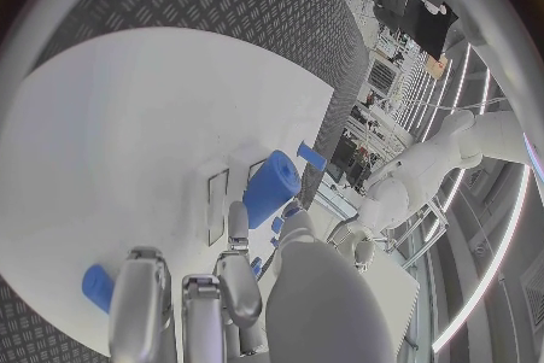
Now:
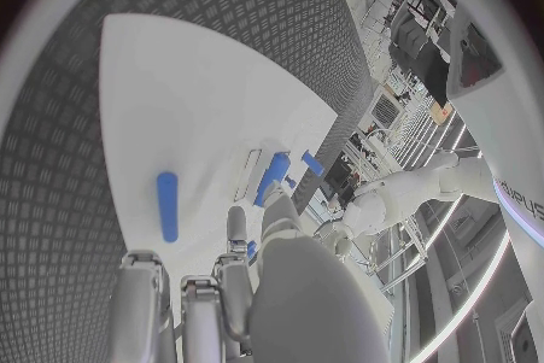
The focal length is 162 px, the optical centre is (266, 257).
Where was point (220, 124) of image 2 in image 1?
[148, 165]
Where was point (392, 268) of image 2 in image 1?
[412, 240]
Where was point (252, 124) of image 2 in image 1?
[207, 138]
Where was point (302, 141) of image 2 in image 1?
[296, 132]
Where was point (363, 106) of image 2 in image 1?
[360, 75]
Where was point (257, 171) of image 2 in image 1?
[234, 197]
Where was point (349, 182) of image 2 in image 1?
[355, 159]
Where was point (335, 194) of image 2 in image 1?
[344, 174]
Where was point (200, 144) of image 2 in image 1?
[128, 205]
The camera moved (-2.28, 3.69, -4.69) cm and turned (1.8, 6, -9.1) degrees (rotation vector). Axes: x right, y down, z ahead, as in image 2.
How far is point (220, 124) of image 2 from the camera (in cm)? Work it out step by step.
Same point in image 1: (148, 165)
Lens distortion: too large to triangulate
Depth ≈ 10.4 cm
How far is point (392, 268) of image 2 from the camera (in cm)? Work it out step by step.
Same point in image 1: (412, 240)
Lens distortion: too large to triangulate
Depth ≈ 255.9 cm
